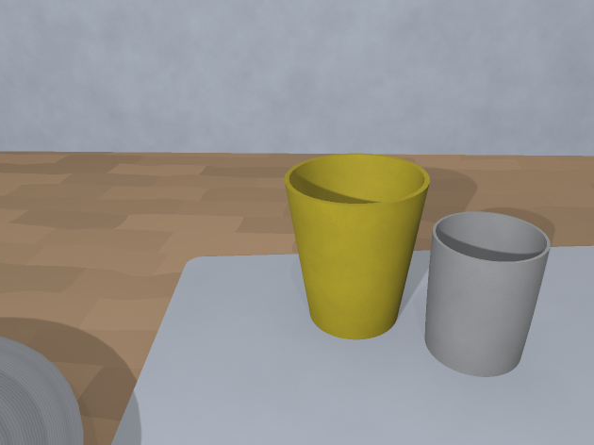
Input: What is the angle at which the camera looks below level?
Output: approx. 26 deg
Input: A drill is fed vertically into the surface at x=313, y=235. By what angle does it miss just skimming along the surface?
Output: approx. 7 deg
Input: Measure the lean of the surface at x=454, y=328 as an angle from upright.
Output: approx. 2 deg
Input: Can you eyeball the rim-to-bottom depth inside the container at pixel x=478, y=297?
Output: approx. 7 centimeters
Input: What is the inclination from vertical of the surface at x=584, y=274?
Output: approx. 90 deg
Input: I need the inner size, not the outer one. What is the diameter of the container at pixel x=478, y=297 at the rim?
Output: approx. 6 centimeters
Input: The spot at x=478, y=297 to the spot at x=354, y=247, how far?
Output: approx. 7 centimeters
